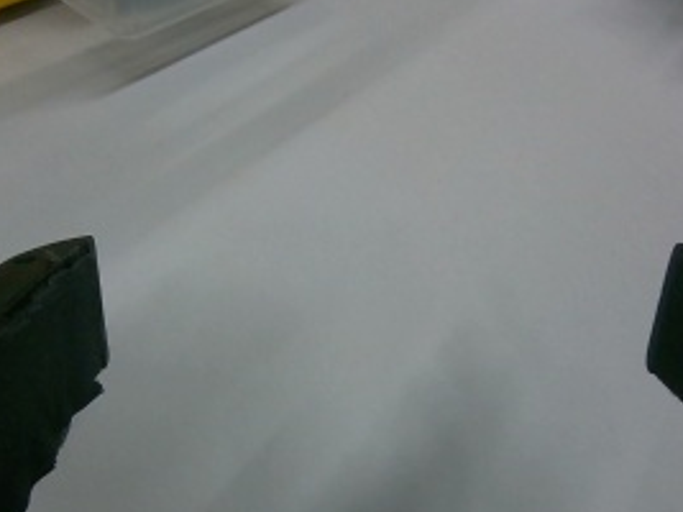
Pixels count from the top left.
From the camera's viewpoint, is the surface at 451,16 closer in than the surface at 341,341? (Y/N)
N.
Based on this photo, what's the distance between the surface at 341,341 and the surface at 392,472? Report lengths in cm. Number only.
3.8
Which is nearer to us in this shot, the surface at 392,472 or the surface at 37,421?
surface at 37,421
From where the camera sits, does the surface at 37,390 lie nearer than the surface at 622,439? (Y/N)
Y.
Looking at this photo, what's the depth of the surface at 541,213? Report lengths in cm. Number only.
21.1
